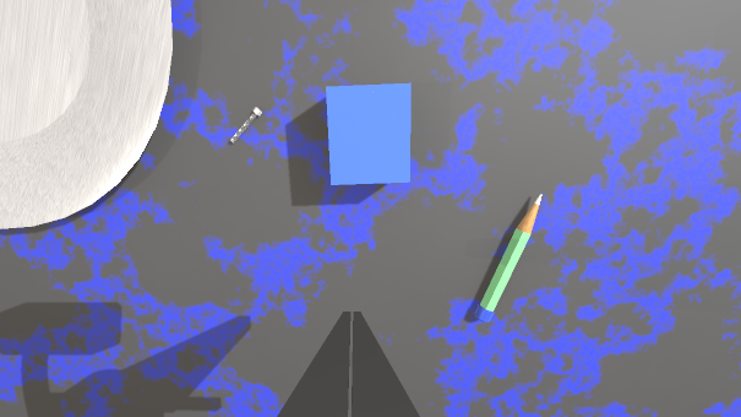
Ignoring sideways offset, the bolt at 246,124 is ahead of the fingertips along the gripper's pointing direction by 3.5 inches.
Per the wrist feed, pointing the jaws at the bolt at 246,124 needs a move up.
Compared with the fingertips, the block sits off to the side by 0.3 inches to the right.
Along the gripper's pointing direction, the block lies ahead of the fingertips by 2.3 inches.
The fingertips would come level with the pencil after a forward move of 3.2 inches.
Relative to the gripper, the bolt at 246,124 is on the left.
Looking through the camera, the spot at 575,177 is about 8.7 inches away.
Depth-wise, along the approach, the spot at 267,258 lies in front of the fingers by 3.6 inches.
